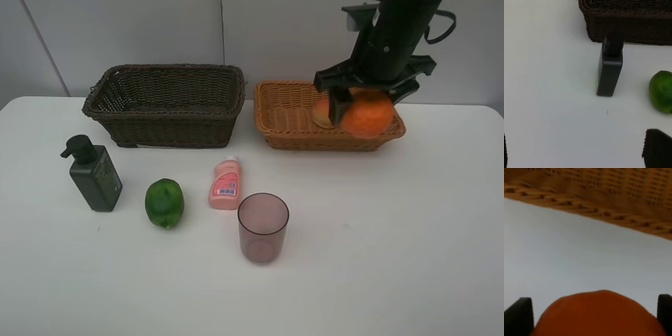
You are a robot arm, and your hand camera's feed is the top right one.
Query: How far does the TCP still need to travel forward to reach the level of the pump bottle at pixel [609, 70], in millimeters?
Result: 236
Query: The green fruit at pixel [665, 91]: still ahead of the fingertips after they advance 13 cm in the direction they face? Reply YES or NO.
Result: YES.
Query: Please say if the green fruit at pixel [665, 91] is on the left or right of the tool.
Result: right
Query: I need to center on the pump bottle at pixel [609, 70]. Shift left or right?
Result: right
